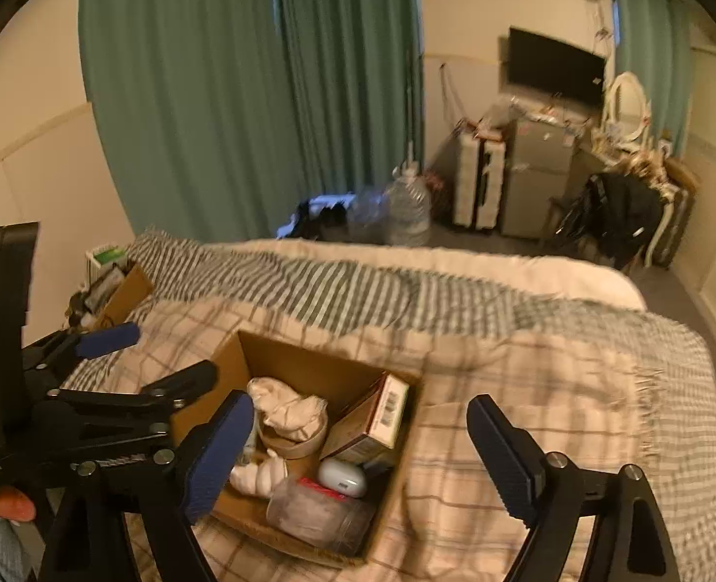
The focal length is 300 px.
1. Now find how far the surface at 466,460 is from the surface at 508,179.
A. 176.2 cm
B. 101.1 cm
A. 176.2 cm
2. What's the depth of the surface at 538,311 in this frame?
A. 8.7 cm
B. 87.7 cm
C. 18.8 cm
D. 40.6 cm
D. 40.6 cm
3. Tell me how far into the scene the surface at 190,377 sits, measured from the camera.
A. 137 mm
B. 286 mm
A. 137 mm
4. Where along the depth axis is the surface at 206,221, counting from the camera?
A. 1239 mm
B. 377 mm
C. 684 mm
A. 1239 mm
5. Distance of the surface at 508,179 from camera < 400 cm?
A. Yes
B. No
A. Yes
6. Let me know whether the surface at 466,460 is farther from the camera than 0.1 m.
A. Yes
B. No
A. Yes
